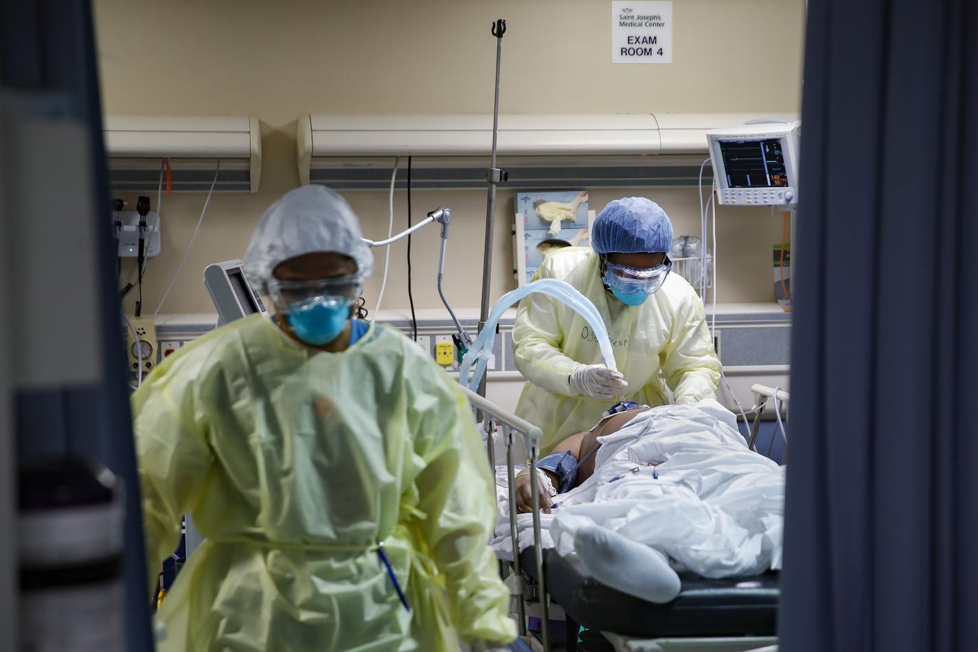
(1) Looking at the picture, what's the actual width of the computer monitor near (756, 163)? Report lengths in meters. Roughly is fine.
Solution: 0.3
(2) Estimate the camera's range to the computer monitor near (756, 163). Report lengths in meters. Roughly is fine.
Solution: 4.7
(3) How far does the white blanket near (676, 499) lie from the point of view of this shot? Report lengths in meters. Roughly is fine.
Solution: 3.5
